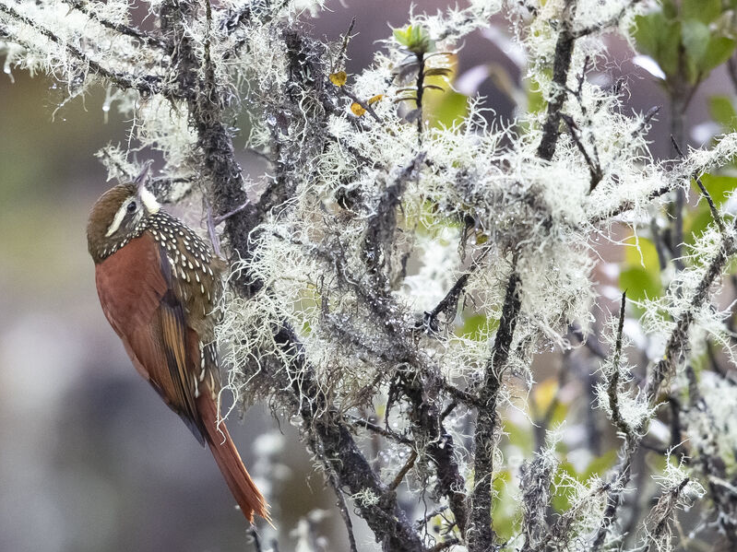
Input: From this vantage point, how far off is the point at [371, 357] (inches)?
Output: ~14.3 inches.
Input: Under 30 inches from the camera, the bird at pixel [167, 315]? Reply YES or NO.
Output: YES.
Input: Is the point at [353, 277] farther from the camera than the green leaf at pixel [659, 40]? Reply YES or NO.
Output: NO.
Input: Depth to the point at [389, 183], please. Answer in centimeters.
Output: ~34.9 centimeters.
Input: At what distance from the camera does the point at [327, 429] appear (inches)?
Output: ~15.3 inches.
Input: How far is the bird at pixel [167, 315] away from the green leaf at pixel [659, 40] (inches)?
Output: ~8.2 inches.
